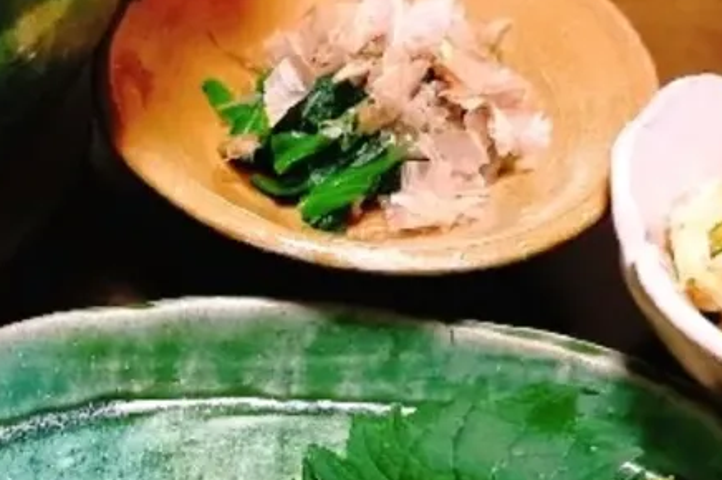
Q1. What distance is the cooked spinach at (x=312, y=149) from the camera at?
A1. approximately 556 mm

